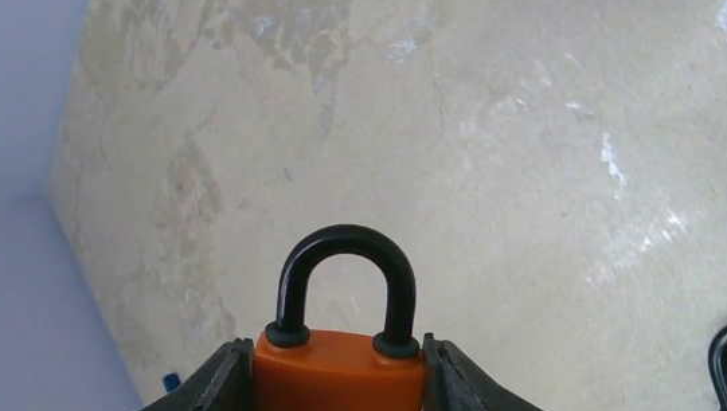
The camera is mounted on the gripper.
- How far does point (x=144, y=163) lie from the point of view of this shot (millimeters)?
- About 604mm from the camera.
- In this photo, does point (x=547, y=284) lie less than 200mm from the point the shot was taken from? Yes or no?
- no
- What's the distance from my viewpoint to point (x=106, y=293) (millimeters)?
- Estimated at 754mm.
- Say whether point (x=3, y=371) is located less than 1000mm from the camera that shot this. Yes or no?
- yes
- How much extra distance from the camera does point (x=88, y=181) have compared with point (x=489, y=253) (millimeters)?
- Roughly 399mm.
